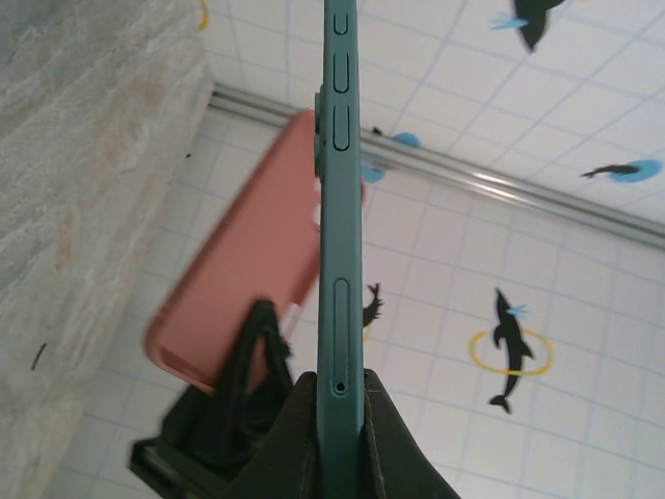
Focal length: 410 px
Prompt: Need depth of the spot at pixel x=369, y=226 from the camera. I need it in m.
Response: ~0.656 meters

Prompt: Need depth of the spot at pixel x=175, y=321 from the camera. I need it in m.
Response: ~0.175 meters

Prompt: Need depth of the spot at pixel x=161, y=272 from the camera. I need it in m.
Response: ~0.606 meters

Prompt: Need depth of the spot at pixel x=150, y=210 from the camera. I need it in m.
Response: ~0.510 meters

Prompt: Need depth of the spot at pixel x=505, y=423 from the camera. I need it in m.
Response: ~0.619 meters

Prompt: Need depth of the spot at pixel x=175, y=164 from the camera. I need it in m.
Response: ~0.544 meters

